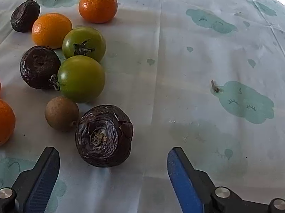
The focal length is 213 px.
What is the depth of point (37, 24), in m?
0.182
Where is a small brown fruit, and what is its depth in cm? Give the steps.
Location: (62, 113)
Edges: (51, 127), (71, 100)
Size in the image = √((71 − 51)² + (127 − 100)²) = 34 px
True size ≈ 2.3 cm
Depth = focal length × true size ÷ size in the image = 213 × 2.3 ÷ 34 = 14.4 cm
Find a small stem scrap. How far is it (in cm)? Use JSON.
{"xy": [214, 87], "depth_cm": 17.5}
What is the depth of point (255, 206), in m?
0.065
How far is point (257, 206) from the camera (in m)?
0.065
